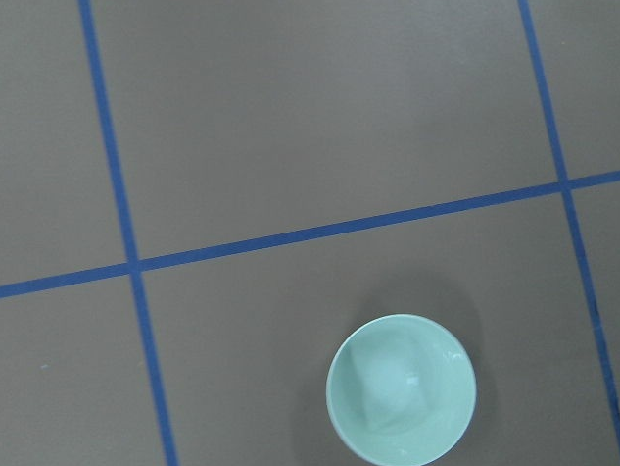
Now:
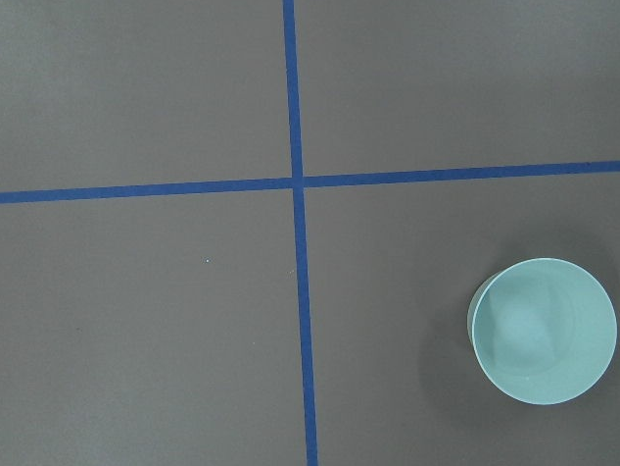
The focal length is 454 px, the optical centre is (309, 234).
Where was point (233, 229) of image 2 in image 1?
[68, 328]
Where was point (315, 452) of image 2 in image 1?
out of view
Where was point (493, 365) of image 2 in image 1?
[366, 428]
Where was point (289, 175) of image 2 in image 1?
[123, 260]
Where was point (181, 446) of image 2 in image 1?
out of view
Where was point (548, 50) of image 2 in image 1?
[375, 99]
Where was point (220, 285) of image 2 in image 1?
[61, 392]
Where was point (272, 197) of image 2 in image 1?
[108, 287]
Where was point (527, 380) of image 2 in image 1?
[401, 438]
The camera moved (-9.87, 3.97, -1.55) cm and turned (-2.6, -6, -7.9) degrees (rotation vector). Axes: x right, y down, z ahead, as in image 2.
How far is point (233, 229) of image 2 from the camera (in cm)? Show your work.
Same point in image 1: (68, 328)
Lens distortion: small
Without the rotation = (68, 328) rotated by (2.6, 6, 7.9) degrees = (119, 274)
Disparity in x = 119 - 233 = -114 px
Pixels from centre = 119 - 309 = -190 px
Depth = (focal length · move right - pixels from centre · move ahead) / disparity = (454 · (-9.87) - (-190) · (-1.55)) / (-114) = (-4480.98 - 294.5) / (-114) = -4775.48 / (-114) = 41.9 cm
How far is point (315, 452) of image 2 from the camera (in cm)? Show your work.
Same point in image 1: out of view, so can't triangulate
Depth ≈ 41.6 cm
